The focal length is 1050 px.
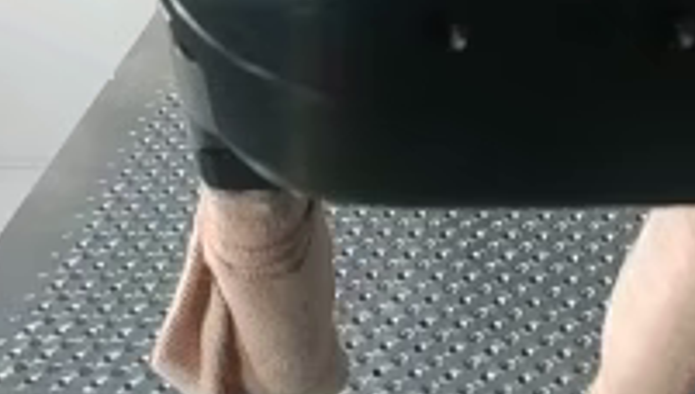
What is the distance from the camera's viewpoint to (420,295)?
624 millimetres

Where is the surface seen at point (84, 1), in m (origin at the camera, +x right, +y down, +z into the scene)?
(-0.411, -0.304, 1.733)

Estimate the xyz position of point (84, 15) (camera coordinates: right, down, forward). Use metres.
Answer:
(-0.416, -0.285, 1.749)

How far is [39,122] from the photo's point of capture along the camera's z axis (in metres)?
1.919

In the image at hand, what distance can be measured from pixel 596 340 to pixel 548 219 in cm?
11.0

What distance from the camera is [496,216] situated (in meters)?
0.672

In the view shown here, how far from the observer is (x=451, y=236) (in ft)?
2.179

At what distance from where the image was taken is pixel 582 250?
2.073 ft

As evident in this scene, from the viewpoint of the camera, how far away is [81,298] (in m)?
0.669

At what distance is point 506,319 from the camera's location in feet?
1.956

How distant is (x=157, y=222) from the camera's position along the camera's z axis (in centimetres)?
72.3

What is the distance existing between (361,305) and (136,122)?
0.290m

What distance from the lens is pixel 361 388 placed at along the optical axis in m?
0.570

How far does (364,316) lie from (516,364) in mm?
99

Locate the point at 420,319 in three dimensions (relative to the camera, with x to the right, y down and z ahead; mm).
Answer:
(42, 71, 607)

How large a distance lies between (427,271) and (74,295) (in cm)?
22.3
